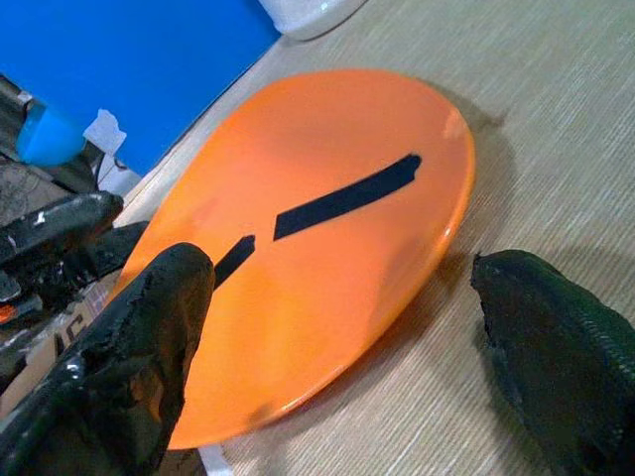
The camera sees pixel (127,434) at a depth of 6.2 cm.
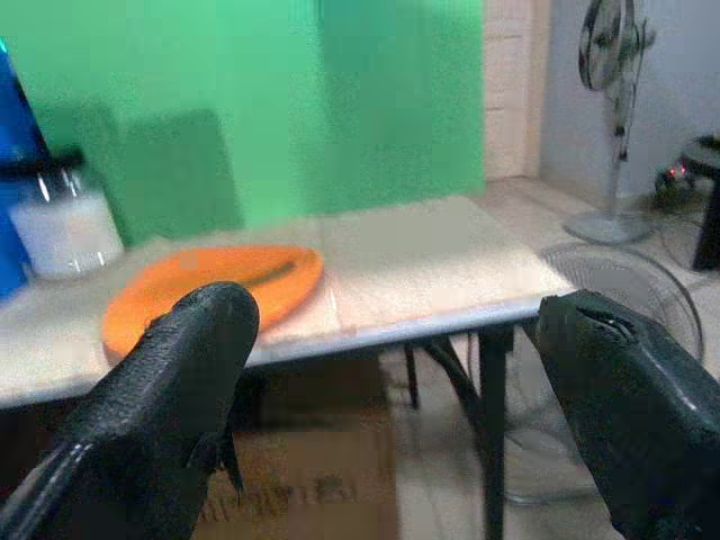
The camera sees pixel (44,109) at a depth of 59.3 cm.
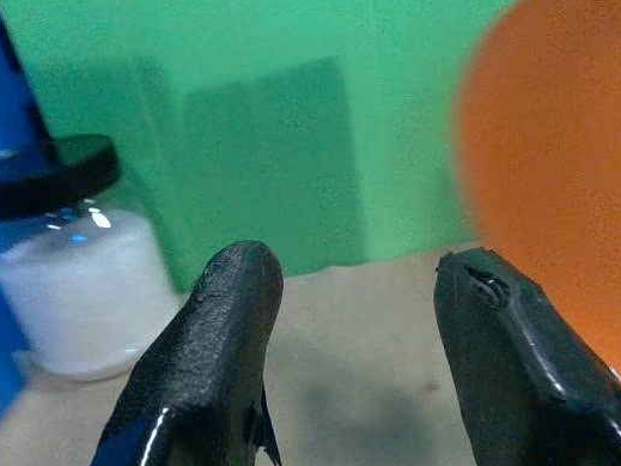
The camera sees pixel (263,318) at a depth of 8.2 cm.
